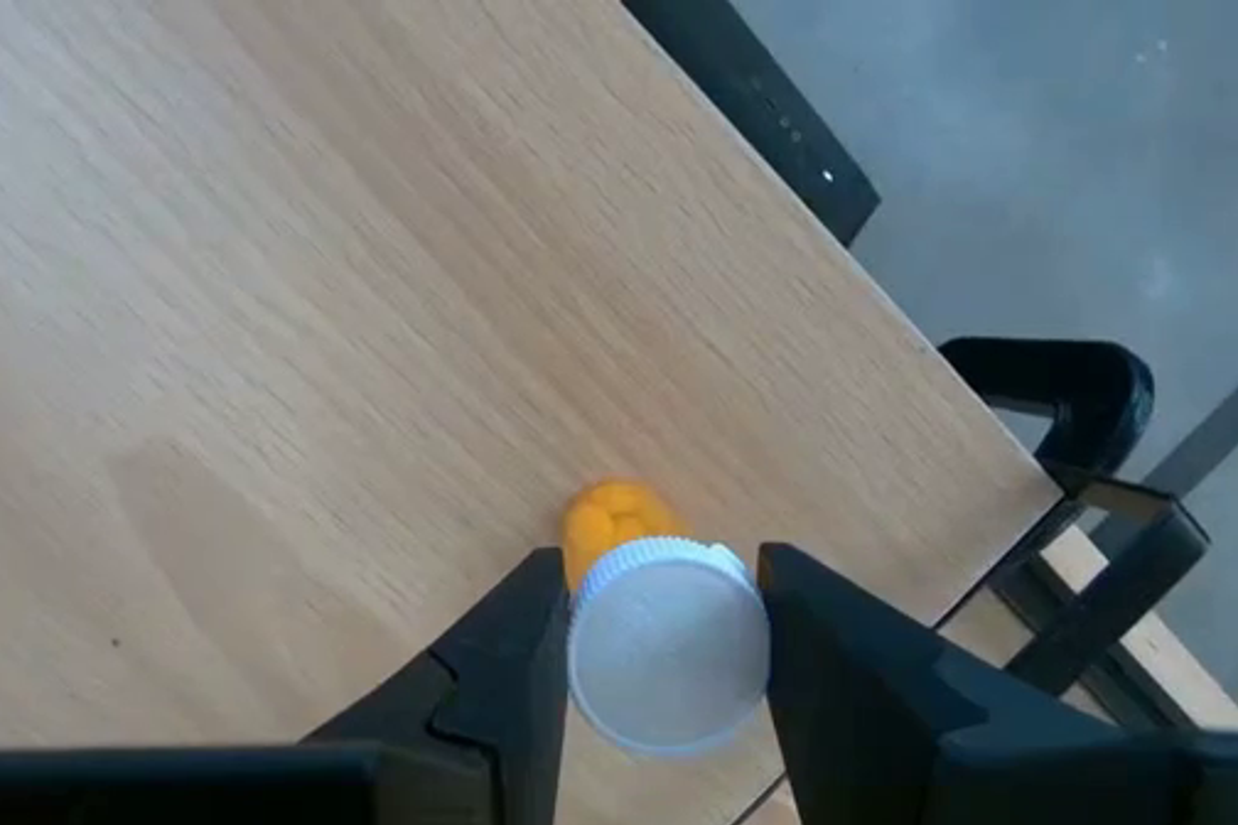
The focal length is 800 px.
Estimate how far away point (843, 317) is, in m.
0.157
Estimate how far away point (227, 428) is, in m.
0.150
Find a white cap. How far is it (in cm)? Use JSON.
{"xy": [666, 639], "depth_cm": 9.7}
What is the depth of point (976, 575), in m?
0.167
